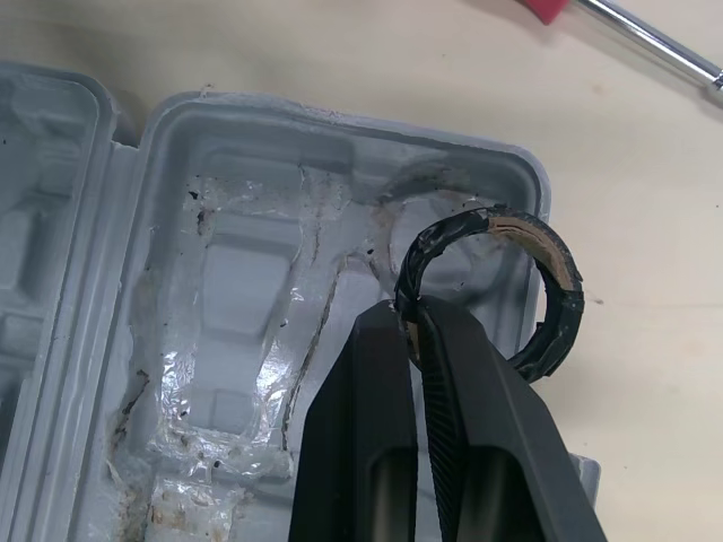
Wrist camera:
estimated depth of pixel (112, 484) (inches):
5.1
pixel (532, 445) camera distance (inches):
2.4
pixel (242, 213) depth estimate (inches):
5.8
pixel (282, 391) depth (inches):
5.6
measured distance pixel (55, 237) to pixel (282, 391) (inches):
3.5
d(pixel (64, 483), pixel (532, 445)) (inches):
5.3
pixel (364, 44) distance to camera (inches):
6.3
